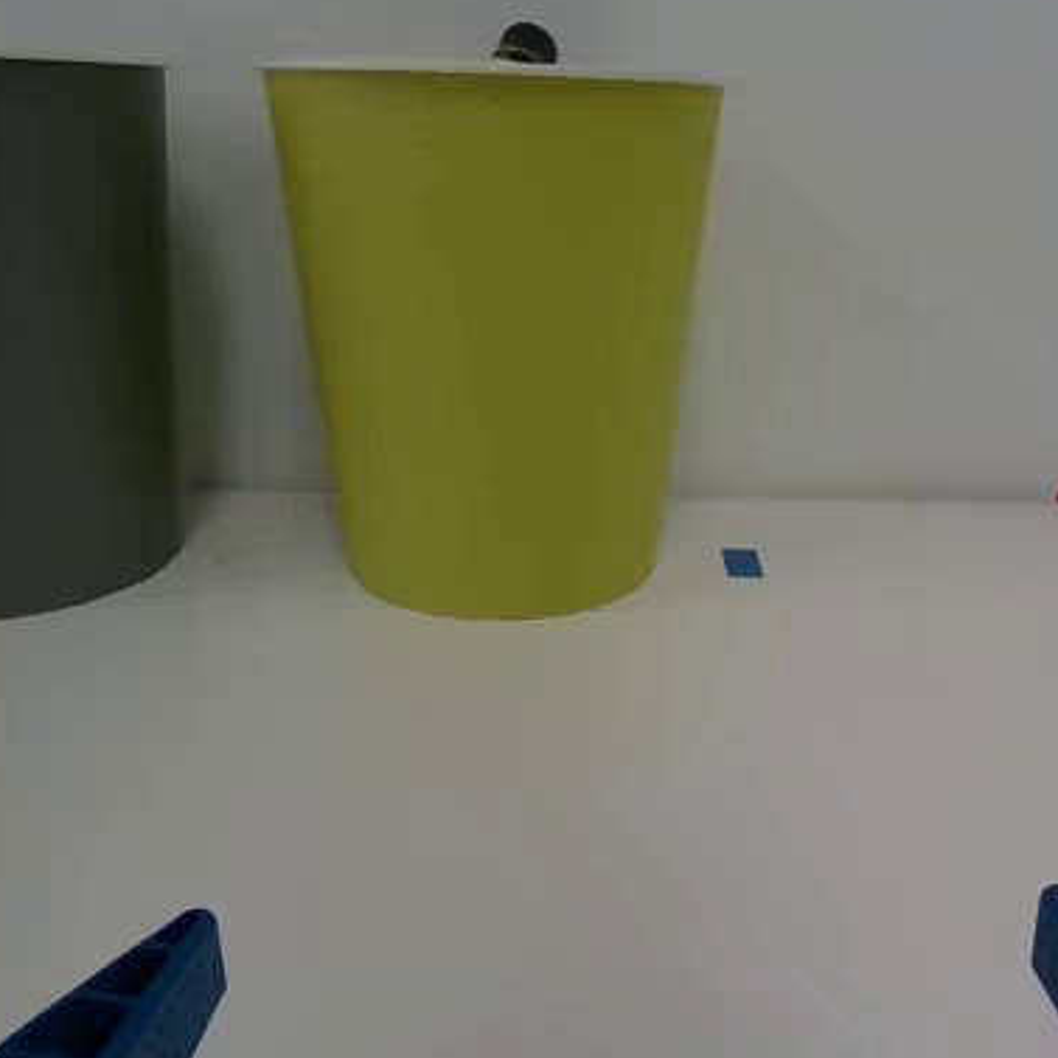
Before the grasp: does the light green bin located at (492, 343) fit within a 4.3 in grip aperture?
No
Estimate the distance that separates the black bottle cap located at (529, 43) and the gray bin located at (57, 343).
Roughly 0.266 m.
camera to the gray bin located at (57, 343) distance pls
Around 0.453 m.
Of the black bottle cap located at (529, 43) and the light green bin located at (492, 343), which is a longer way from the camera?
The black bottle cap lies farther out.
